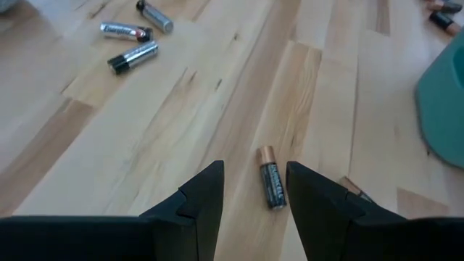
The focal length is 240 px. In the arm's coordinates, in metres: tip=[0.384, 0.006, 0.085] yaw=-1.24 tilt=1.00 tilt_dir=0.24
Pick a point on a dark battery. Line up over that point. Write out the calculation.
Dark battery: at (266, 156)
Going straight down, the gripper lands at: (233, 222)
Offset right in the picture ≈ 0.024 m
Offset up in the picture ≈ 0.049 m
Picture right, in the arm's axes = (cos(yaw), sin(yaw)) = (cos(-1.24), sin(-1.24)) = (0.325, -0.946)
Picture up, in the arm's axes = (-sin(yaw), cos(yaw)) = (0.946, 0.325)
Move = offset right × picture right + offset up × picture up = 0.024 × (0.325, -0.946) + 0.049 × (0.946, 0.325) = (0.054, -0.007) m
New position = tip + move = (0.384, 0.006) + (0.054, -0.007) = (0.438, -0.001) m
Distance to move = √(0.054² + (-0.007)²) = 0.054 m
Lined up before the move (within 0.02 m)? 0.054 ≥ 0.02, so no
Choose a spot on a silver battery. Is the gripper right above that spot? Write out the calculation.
Silver battery: at (152, 14)
Going straight down, the gripper lands at: (233, 222)
Offset right in the picture ≈ -0.097 m
Offset up in the picture ≈ 0.210 m
Picture right, in the arm's axes = (cos(yaw), sin(yaw)) = (cos(-1.24), sin(-1.24)) = (0.325, -0.946)
Picture up, in the arm's axes = (-sin(yaw), cos(yaw)) = (0.946, 0.325)
Move = offset right × picture right + offset up × picture up = -0.097 × (0.325, -0.946) + 0.210 × (0.946, 0.325) = (0.167, 0.160) m
New position = tip + move = (0.384, 0.006) + (0.167, 0.160) = (0.551, 0.166) m
Distance to move = √(0.167² + 0.160²) = 0.231 m
Lined up (within 0.02 m)? 0.231 ≥ 0.02, so no
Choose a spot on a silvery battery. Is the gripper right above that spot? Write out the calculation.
Silvery battery: at (114, 30)
Going straight down, the gripper lands at: (233, 222)
Offset right in the picture ≈ -0.128 m
Offset up in the picture ≈ 0.177 m
Picture right, in the arm's axes = (cos(yaw), sin(yaw)) = (cos(-1.24), sin(-1.24)) = (0.325, -0.946)
Picture up, in the arm's axes = (-sin(yaw), cos(yaw)) = (0.946, 0.325)
Move = offset right × picture right + offset up × picture up = -0.128 × (0.325, -0.946) + 0.177 × (0.946, 0.325) = (0.126, 0.179) m
New position = tip + move = (0.384, 0.006) + (0.126, 0.179) = (0.510, 0.185) m
Distance to move = √(0.126² + 0.179²) = 0.219 m
Lined up (within 0.02 m)? 0.219 ≥ 0.02, so no
